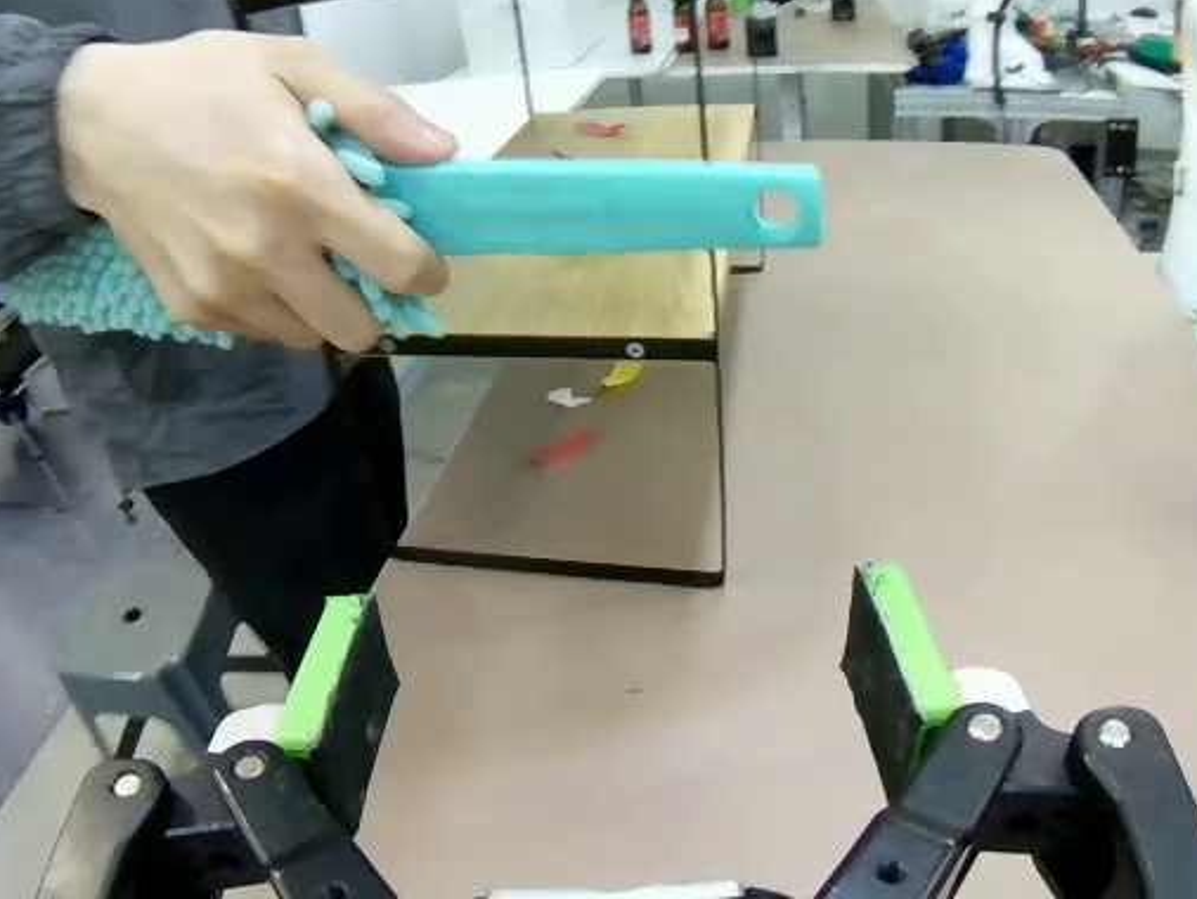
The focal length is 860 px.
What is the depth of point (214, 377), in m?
0.56
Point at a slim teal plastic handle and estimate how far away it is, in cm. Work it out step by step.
Location: (552, 207)
Edges: (410, 207), (822, 207)
Size in the image = 822 - 410 = 412 px
Actual size: about 12.4 cm
Depth = focal length * actual size / size in the image = 860 * 12.4 / 412 = 25.9 cm
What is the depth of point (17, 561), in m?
1.78
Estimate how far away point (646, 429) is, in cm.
60.1
